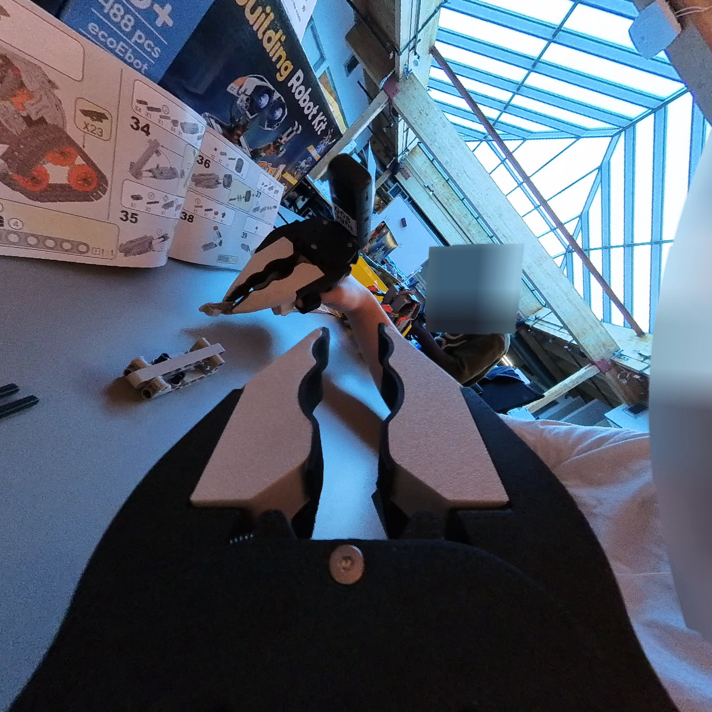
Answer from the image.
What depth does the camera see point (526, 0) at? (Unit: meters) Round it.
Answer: 4.00
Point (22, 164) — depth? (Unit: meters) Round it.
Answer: 0.16
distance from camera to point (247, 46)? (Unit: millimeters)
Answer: 235
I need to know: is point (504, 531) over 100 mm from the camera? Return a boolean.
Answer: false
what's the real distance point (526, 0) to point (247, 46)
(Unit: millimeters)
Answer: 6338
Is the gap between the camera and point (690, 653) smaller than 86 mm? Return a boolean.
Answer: false
